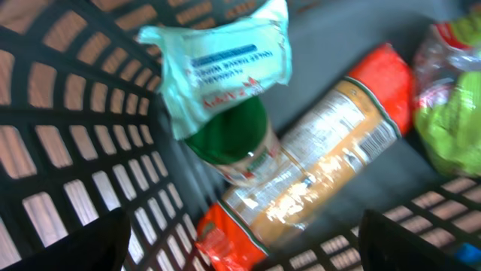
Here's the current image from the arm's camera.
(1) Suppose a half-photo thumbnail must exclude the long orange packet located at (316, 173). Which half, left or right, should it show?
Solution: left
(2) Along the camera's left-right direction, which way would the long orange packet located at (316, 173) have to move to get farther from the pale-green pouch: right or left?
Solution: right
(3) If this image were projected onto a see-through screen, is the green bag located at (451, 98) on the left or right for viewers behind the screen?
Solution: left
